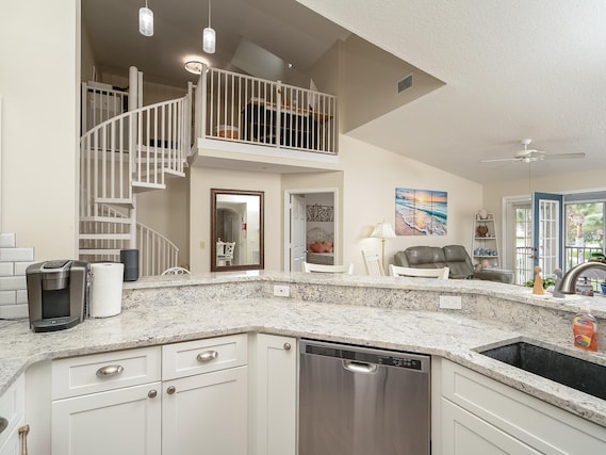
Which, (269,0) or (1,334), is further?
(269,0)

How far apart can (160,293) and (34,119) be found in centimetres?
121

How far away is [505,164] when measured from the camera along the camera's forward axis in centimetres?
538

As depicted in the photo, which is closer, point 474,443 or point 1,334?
point 474,443

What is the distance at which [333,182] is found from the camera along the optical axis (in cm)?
522

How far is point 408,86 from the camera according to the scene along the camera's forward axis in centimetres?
397

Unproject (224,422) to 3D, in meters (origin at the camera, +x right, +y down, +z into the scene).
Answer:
(-0.39, 0.96, 1.57)

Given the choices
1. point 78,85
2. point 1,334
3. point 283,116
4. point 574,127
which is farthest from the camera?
point 283,116

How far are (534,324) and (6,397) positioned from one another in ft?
7.11

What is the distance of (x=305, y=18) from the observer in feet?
15.5

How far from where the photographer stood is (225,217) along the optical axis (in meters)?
5.33

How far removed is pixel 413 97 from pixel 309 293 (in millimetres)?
2945

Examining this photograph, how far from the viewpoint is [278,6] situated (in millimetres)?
4504

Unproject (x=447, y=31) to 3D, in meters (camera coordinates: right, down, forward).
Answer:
(1.18, -1.59, 2.62)

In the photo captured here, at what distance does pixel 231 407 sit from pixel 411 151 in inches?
195

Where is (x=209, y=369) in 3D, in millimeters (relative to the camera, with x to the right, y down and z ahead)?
(-450, 680, 1533)

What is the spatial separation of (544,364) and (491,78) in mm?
2873

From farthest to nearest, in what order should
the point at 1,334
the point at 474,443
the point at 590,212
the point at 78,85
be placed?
the point at 590,212
the point at 78,85
the point at 1,334
the point at 474,443

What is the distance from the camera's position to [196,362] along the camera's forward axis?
1.51m

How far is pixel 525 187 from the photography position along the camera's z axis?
5.96 m

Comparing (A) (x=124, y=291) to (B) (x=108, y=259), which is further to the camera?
(B) (x=108, y=259)

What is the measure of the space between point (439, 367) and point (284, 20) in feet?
16.9

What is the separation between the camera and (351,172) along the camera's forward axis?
5.22 meters
